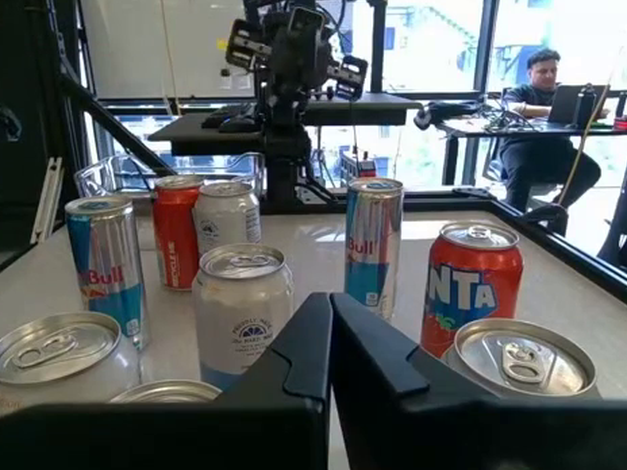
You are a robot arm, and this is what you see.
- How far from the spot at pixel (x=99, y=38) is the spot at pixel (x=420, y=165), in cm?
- ~228.5 centimeters
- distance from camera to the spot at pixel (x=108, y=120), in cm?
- ~65.6 centimeters
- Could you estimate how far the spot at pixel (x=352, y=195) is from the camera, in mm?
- ~402 millimeters
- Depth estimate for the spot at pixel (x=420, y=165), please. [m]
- ~2.889 meters
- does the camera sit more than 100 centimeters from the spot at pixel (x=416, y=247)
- nope
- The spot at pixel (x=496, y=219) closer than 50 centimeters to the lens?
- nope
